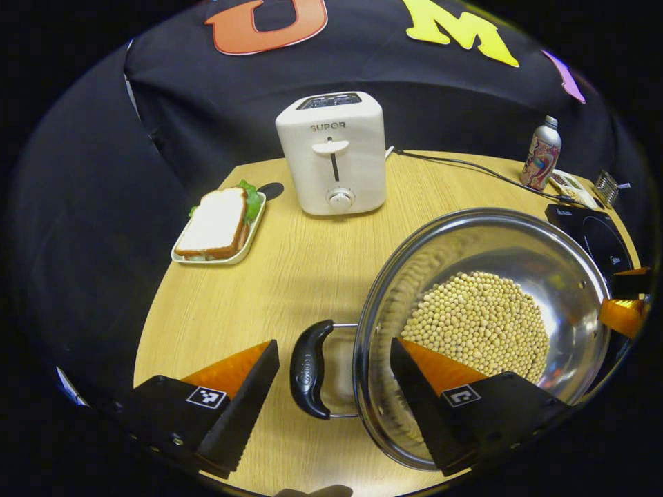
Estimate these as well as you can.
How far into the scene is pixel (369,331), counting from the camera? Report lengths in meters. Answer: Approx. 0.131 m.
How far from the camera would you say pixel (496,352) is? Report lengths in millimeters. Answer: Approx. 143 mm.
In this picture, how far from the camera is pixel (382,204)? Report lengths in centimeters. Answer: Approx. 30.6 cm.
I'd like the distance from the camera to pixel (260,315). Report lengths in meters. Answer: Approx. 0.217 m.
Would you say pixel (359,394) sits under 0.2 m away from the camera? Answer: Yes.
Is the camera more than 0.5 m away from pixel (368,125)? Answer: No.
